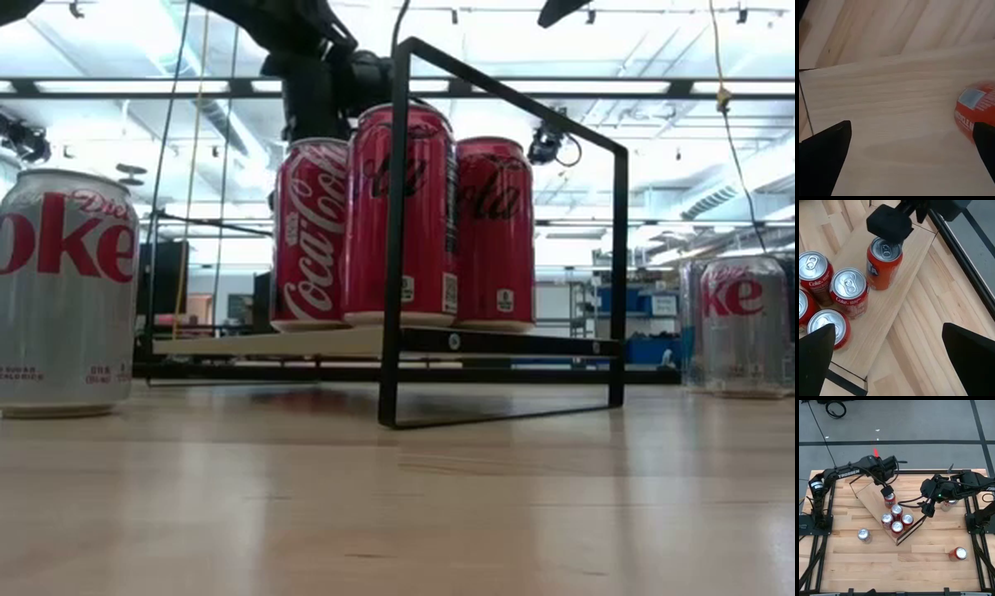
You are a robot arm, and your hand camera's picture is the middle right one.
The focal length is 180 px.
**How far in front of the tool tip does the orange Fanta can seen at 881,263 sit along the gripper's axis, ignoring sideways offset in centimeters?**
~20.6 centimetres

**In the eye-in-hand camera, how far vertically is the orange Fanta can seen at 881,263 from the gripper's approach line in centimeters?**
0.7 centimetres up

